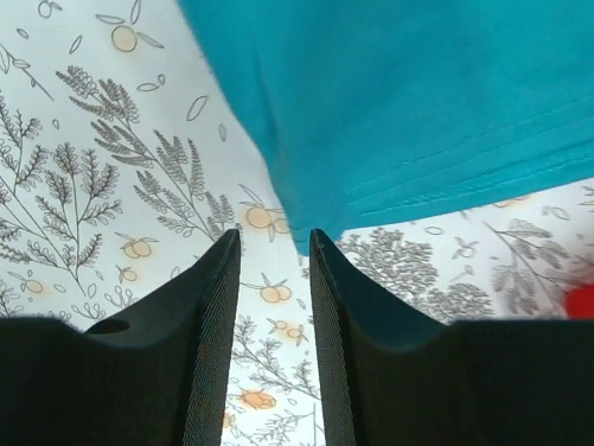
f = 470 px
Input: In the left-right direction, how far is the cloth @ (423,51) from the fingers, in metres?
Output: 0.050 metres to the right.
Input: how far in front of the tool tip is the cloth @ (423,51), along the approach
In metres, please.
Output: Around 0.052 metres.
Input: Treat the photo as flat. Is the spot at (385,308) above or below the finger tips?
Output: Below.
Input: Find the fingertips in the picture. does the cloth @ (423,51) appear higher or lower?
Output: Higher.
